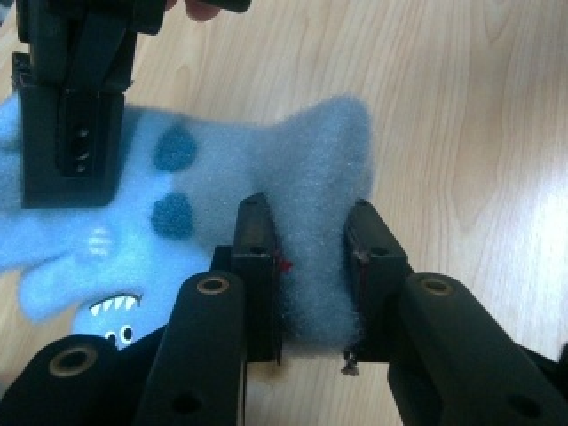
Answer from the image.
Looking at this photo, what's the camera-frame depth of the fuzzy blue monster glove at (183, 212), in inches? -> 4.2 inches
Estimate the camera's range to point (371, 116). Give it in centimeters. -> 25.6 centimeters
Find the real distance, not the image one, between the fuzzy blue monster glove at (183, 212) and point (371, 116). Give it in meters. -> 0.183 meters
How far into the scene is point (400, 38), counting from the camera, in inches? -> 10.6 inches
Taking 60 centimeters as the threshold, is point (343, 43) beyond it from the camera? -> no
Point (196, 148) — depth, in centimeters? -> 11.3 centimeters
